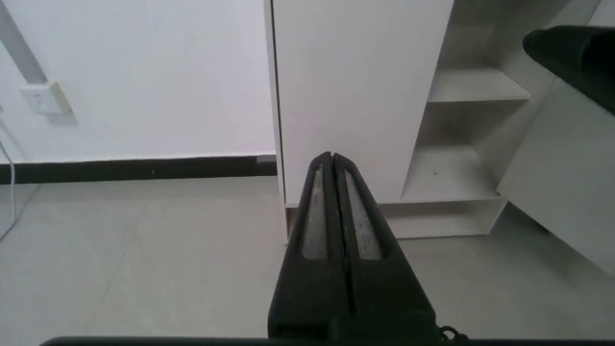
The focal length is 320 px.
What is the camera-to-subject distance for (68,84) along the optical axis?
80.0cm

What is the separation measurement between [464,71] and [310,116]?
0.421m

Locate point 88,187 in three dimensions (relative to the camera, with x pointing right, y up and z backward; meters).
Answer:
(-0.654, -0.033, -0.954)

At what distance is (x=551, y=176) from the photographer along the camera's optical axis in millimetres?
608

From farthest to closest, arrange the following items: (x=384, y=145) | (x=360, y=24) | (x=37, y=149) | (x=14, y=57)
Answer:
1. (x=37, y=149)
2. (x=14, y=57)
3. (x=384, y=145)
4. (x=360, y=24)

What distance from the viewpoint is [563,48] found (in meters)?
0.328

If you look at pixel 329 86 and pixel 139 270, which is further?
pixel 139 270

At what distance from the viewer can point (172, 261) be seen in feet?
2.552

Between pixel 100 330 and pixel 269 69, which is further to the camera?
pixel 100 330

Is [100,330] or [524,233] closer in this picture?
[100,330]

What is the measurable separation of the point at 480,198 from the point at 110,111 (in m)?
0.983

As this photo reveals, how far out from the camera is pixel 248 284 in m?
0.736

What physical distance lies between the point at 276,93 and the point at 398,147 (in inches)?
10.43

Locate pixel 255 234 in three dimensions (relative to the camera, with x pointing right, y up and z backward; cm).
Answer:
(-12.7, -15.2, -83.7)

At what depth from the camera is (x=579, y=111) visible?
533 mm

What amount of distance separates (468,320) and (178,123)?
882 mm

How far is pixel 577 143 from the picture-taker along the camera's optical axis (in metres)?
0.550

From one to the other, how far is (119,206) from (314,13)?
77.5 cm

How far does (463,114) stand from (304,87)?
0.570m

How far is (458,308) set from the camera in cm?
70.1

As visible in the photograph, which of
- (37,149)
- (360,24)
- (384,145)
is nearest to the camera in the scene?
(360,24)

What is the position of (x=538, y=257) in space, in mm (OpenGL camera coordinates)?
(617, -208, -799)

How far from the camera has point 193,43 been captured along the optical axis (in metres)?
0.756
